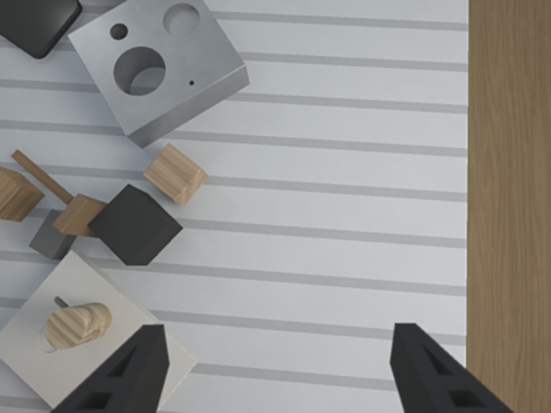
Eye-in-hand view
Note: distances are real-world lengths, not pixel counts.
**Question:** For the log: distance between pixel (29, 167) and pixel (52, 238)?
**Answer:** 8cm.

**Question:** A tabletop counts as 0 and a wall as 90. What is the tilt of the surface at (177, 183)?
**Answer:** 0°.

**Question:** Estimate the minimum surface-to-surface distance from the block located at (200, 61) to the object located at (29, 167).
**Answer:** 8cm.

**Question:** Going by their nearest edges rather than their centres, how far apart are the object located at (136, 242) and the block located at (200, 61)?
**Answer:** 4cm.

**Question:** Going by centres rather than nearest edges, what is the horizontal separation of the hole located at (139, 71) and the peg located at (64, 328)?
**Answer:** 22cm.

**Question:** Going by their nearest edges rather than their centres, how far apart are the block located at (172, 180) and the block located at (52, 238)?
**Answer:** 7cm.

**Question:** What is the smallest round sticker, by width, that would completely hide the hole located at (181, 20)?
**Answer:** 3cm.

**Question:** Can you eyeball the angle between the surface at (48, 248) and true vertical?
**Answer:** 90°.

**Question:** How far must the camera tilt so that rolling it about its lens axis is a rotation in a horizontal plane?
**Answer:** 9°.

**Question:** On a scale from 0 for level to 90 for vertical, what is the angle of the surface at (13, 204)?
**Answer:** 89°.

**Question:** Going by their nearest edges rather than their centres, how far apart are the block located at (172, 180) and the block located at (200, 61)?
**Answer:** 2cm.

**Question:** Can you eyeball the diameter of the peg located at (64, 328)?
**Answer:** 3cm.

